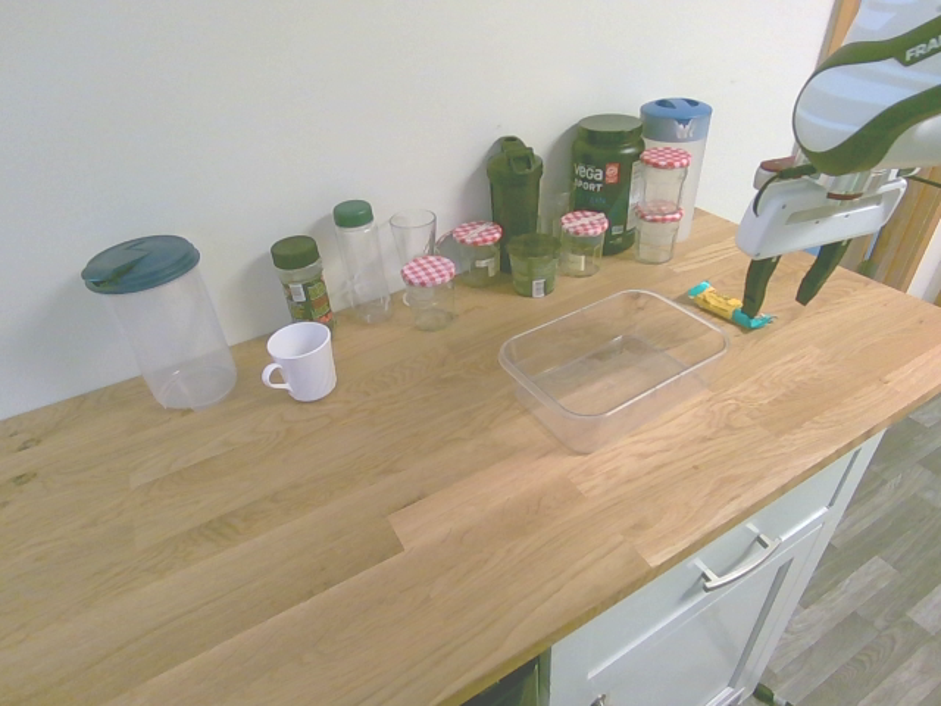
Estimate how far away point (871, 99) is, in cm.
42.8
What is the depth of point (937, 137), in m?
0.447
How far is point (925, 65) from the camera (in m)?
0.393
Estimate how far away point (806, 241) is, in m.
0.638
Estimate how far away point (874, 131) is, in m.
0.433
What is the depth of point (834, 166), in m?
0.473
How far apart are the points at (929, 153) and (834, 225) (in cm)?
18.4
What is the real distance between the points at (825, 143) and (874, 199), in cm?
23.4
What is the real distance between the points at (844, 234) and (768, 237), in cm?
11.7
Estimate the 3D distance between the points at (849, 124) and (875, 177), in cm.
16.8
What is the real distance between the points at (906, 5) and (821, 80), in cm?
11.5
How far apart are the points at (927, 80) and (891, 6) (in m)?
0.158
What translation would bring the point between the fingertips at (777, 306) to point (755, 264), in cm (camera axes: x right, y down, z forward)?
-5.6, -4.5, -5.8
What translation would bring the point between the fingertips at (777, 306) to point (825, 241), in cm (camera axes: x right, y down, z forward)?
1.4, -6.7, -7.6
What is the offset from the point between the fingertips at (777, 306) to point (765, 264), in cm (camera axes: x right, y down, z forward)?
-5.4, -4.2, -7.6
